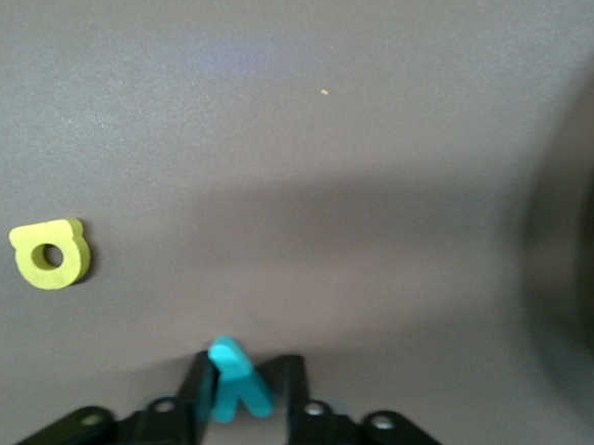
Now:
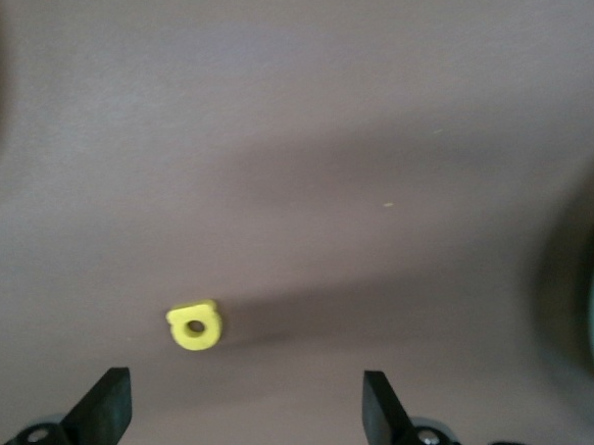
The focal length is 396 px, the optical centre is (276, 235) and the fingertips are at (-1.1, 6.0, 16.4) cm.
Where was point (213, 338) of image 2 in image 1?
[73, 273]
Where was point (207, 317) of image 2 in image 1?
[66, 239]
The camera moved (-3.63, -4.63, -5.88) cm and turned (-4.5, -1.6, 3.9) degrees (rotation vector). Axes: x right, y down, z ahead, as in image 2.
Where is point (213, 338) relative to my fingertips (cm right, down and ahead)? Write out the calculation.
In image 1: (73, 273)
Lens distortion: small
With the camera's turn undone = (73, 273) rotated by (4.5, 1.6, -3.9) degrees = (90, 255)
Parallax in x = 90 - 213 = -123 px
Pixels from centre = 90 - 276 = -186 px
Depth = (focal length × move right - pixels from centre × move ahead) / parallax = (396 × (-3.63) - (-186) × (-5.88)) / (-123) = (-1437.48 - 1093.68) / (-123) = -2531.16 / (-123) = 20.6 cm
Right of the camera = (x - centre x) × depth / focal length = (213 - 276) × 20.6 / 396 = -3.3 cm
Down from the camera = (y - centre y) × depth / focal length = (338 - 235) × 20.6 / 396 = 5.4 cm
Offset = (right, down, depth) - fingertips = (-3.3, 5.4, 20.6) - (-1.1, 6.0, 16.4) = (-2.2, -0.6, 4.2) cm
Is that point where the fingertips would close? no
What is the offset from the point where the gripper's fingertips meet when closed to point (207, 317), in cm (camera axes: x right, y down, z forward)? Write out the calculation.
In image 1: (66, 239)
Lens distortion: small
With the camera's turn undone = (66, 239) rotated by (4.5, 1.6, -3.9) degrees = (79, 222)
Parallax in x = 79 - 207 = -128 px
Pixels from centre = 79 - 276 = -197 px
Depth = (focal length × move right - pixels from centre × move ahead) / parallax = (396 × (-3.63) - (-197) × (-5.88)) / (-128) = (-1437.48 - 1158.36) / (-128) = -2595.84 / (-128) = 20.3 cm
Right of the camera = (x - centre x) × depth / focal length = (207 - 276) × 20.3 / 396 = -3.5 cm
Down from the camera = (y - centre y) × depth / focal length = (317 - 235) × 20.3 / 396 = 4.2 cm
Offset = (right, down, depth) - fingertips = (-3.5, 4.2, 20.3) - (-1.1, 6.0, 16.4) = (-2.4, -1.8, 3.9) cm
Is that point where the fingertips would close? no
